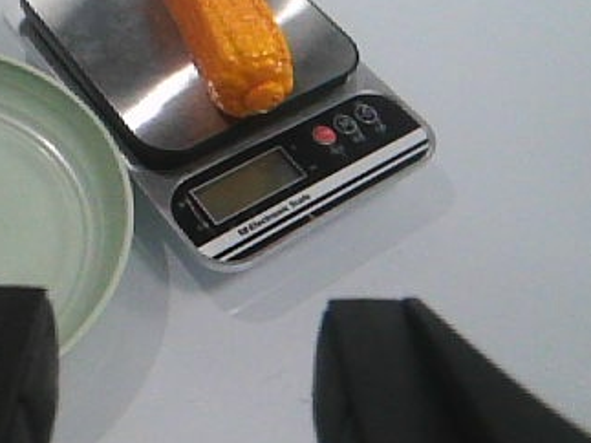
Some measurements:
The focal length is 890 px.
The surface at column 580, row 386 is 0mm above the table.
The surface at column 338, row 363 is 261mm above the table.
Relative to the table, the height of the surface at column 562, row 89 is 0mm.
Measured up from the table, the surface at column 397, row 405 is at 266mm.
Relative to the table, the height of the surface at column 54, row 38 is 40mm.
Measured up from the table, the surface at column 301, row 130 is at 26mm.
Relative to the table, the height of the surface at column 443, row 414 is 267mm.
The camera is 352mm above the table.
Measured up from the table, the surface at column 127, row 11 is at 40mm.
